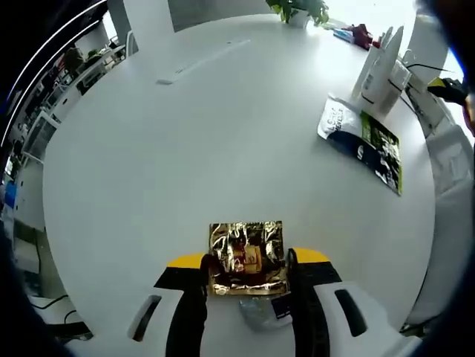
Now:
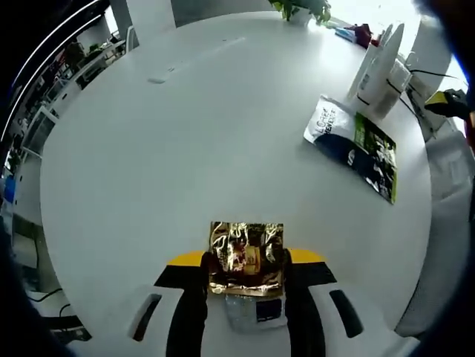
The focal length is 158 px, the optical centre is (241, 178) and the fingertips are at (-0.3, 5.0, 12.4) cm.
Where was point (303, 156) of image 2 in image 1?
[316, 152]
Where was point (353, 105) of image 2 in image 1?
[359, 104]
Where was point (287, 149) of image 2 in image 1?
[297, 147]
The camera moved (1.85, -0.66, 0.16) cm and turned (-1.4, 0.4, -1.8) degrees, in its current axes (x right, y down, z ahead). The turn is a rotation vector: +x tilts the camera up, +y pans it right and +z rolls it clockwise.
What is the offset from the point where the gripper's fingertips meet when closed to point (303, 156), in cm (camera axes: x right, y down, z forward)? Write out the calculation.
Match in image 1: (316, 152)
Lens distortion: too large to triangulate
Depth ≈ 15.7 cm
Right of the camera ≈ 6.5 cm
Down from the camera ≈ -2.3 cm
From the fingertips = (right, down, depth) - fingertips = (6.5, -2.3, 15.7) - (-0.3, 5.0, 12.4) = (6.8, -7.3, 3.3) cm
Would the fingertips close on that exact spot? no
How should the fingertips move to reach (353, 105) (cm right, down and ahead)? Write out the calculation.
Match in image 1: (359, 104)
Lens distortion: too large to triangulate
Depth ≈ 18.3 cm
Right of the camera ≈ 17.7 cm
Down from the camera ≈ -11.4 cm
From the fingertips = (right, down, depth) - fingertips = (17.7, -11.4, 18.3) - (-0.3, 5.0, 12.4) = (18.0, -16.4, 5.9) cm
Would the fingertips close on that exact spot? no
